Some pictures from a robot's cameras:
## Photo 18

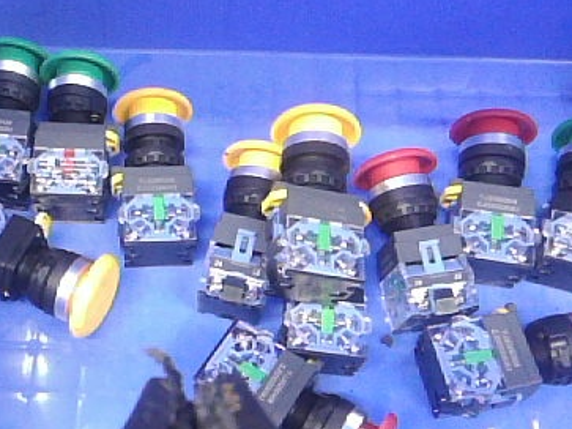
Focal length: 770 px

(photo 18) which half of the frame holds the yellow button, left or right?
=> Left
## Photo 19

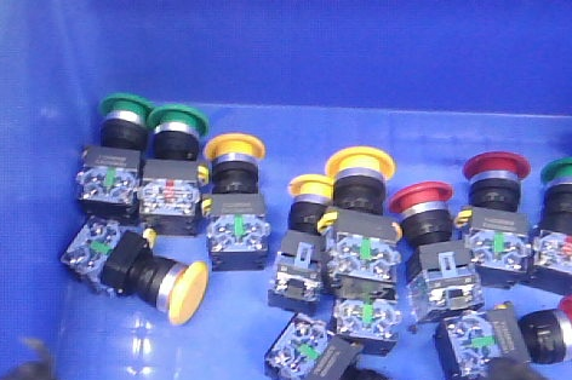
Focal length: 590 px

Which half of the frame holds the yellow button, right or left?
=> Left
